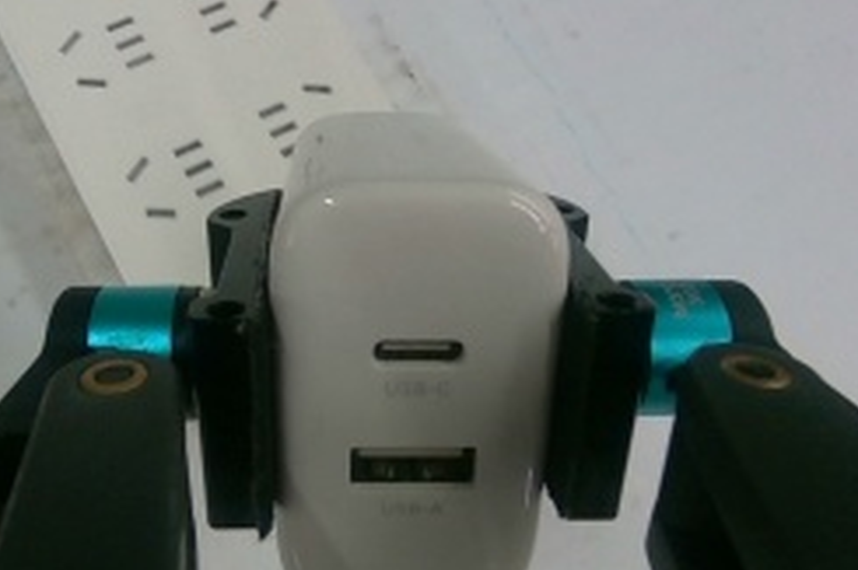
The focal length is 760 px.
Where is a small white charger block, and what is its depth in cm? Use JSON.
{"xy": [418, 243], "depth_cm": 8.3}
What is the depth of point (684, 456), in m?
0.075
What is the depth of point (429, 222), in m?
0.083
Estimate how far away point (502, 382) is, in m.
0.088
